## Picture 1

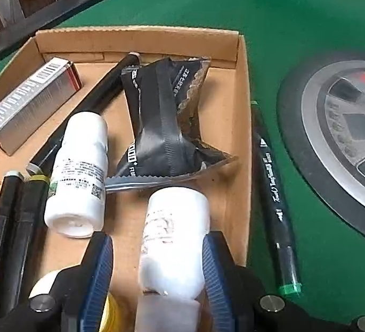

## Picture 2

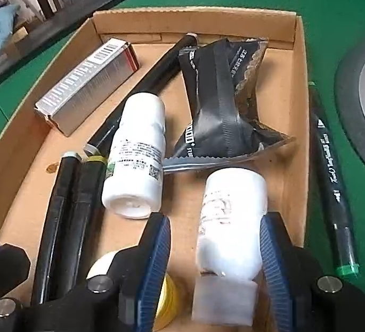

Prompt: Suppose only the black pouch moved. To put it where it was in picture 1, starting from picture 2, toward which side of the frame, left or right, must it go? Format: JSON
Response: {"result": "left"}

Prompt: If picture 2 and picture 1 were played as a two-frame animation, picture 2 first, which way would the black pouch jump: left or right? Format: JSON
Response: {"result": "left"}

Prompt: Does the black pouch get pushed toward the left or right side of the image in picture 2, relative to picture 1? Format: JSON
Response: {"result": "right"}

